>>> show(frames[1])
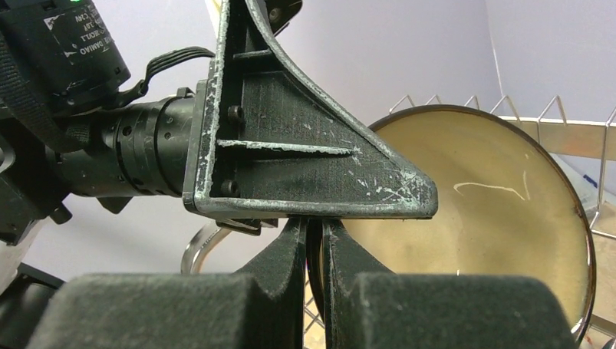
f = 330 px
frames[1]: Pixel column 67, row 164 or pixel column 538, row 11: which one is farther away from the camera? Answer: Pixel column 538, row 11.
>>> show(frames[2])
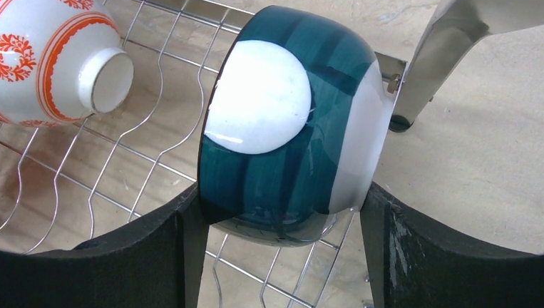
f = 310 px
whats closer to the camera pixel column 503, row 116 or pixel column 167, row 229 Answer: Pixel column 167, row 229.
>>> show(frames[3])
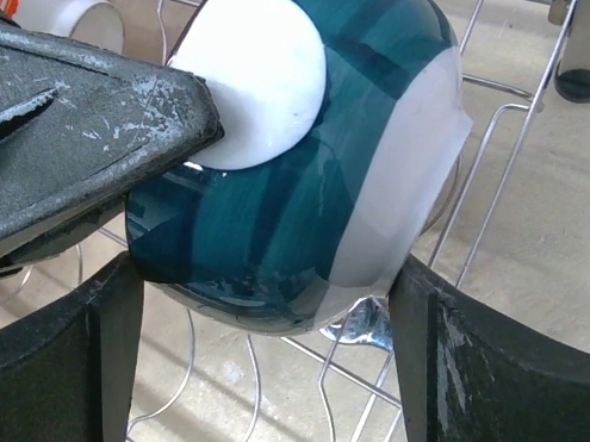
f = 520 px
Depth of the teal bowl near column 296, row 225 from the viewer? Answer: 109 millimetres.
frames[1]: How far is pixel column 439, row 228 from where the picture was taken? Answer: 169 millimetres.
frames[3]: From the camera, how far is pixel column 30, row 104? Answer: 107 millimetres.
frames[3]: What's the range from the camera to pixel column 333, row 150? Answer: 106 millimetres.
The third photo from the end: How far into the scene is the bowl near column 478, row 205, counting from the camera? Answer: 168 millimetres.
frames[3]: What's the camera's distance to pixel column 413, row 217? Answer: 122 millimetres.
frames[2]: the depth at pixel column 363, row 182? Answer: 121 millimetres.
